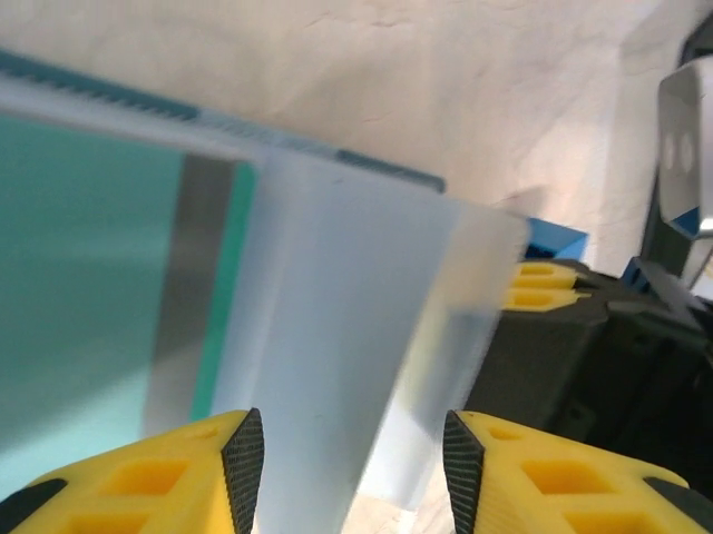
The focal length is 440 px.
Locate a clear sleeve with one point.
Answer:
[333,334]

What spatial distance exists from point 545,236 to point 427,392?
134 millimetres

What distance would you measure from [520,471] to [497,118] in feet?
0.52

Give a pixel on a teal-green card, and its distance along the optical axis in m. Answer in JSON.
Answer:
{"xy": [89, 278], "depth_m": 0.088}

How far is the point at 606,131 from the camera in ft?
0.92

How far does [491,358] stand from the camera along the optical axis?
11.3 centimetres

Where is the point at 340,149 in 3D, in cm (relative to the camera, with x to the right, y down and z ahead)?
(-0.3, -3.6, 13.3)

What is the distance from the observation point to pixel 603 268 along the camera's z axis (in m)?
0.39

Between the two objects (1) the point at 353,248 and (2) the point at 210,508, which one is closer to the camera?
(2) the point at 210,508

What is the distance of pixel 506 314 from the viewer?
4.34 inches

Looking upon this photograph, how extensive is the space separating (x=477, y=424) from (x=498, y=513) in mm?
18

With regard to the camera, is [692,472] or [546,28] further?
[546,28]

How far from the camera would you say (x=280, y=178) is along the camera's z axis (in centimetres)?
10.7

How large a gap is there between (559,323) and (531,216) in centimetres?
15.9

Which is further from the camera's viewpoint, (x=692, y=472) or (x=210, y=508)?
(x=692, y=472)

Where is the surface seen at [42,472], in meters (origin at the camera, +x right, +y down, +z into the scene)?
(-0.067, 0.045, 0.094)

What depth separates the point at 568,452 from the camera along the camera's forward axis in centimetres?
7.0

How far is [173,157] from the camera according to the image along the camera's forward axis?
9.1 centimetres

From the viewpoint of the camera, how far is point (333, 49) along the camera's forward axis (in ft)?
0.39
